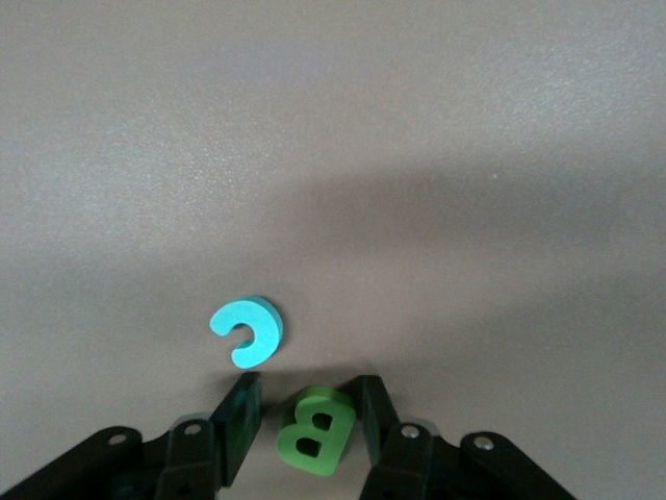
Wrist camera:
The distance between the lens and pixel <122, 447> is 0.105 m.
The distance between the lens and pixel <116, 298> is 0.147 m.
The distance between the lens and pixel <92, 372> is 0.152 m.
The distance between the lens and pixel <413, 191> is 0.140 m.
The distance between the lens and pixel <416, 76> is 0.133 m.
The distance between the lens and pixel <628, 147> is 0.136 m.
